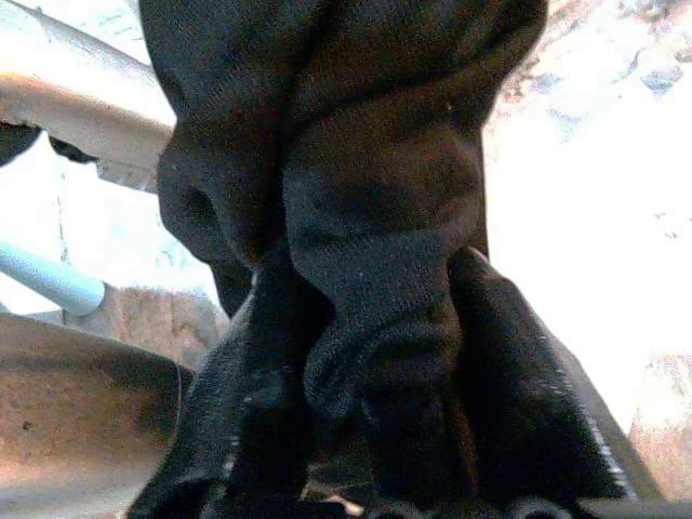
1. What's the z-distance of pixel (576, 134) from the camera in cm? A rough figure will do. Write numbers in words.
ninety-eight centimetres
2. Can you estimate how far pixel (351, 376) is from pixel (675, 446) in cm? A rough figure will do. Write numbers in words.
eighty-six centimetres
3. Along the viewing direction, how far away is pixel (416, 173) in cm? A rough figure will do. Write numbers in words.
six centimetres
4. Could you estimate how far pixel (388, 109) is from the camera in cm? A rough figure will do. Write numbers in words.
six centimetres
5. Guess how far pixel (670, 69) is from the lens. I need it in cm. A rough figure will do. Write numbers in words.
one hundred four centimetres
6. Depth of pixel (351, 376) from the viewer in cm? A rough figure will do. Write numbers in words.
six centimetres
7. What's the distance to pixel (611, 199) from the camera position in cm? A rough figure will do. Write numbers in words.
ninety centimetres
